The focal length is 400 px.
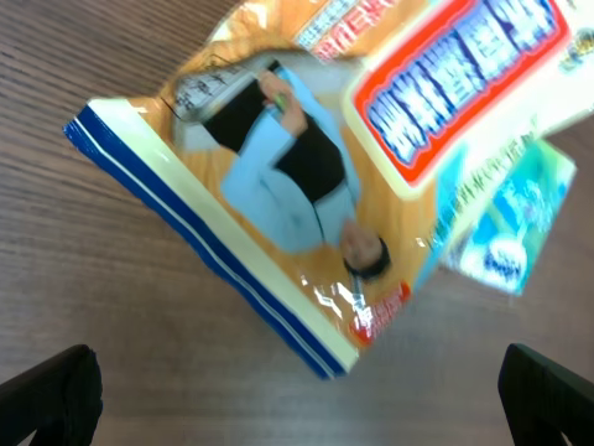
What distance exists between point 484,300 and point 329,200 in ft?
0.50

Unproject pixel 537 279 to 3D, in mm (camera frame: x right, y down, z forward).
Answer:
(153, 36, 253)

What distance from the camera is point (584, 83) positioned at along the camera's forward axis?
6.53 inches

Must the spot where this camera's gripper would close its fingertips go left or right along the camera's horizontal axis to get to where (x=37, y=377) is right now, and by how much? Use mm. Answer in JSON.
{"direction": "left", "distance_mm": 49}

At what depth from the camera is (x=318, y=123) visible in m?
0.13

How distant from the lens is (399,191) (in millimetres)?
146

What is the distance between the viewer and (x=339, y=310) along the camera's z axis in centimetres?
14.8

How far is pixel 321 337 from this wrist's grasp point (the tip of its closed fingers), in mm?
54

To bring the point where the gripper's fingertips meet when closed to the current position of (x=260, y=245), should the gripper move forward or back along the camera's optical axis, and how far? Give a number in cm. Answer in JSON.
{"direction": "forward", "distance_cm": 3.5}

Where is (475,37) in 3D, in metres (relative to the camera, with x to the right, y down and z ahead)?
(0.063, -0.065, 0.140)

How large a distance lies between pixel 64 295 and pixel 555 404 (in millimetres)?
150

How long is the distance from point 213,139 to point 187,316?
0.269 ft

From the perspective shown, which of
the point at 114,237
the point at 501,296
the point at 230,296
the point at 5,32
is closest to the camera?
the point at 5,32

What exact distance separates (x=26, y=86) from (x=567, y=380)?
0.16m

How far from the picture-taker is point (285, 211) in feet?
0.43

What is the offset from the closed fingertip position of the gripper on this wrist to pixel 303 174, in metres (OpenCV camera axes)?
(0.002, -0.050, 0.034)

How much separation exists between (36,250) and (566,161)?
237 millimetres

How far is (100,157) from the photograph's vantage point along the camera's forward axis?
113mm

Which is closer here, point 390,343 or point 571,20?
point 571,20

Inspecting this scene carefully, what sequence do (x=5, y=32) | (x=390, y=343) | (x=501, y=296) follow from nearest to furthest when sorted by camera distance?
(x=5, y=32) < (x=390, y=343) < (x=501, y=296)

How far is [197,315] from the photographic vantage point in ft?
0.55

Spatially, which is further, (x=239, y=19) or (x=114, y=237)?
(x=114, y=237)

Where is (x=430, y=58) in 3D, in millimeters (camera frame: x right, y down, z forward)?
(46, -56, 137)

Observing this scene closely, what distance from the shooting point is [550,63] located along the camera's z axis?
15.4 cm

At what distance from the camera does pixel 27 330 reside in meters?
0.14

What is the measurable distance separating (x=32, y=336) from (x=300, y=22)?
0.466 ft

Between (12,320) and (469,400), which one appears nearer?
(12,320)
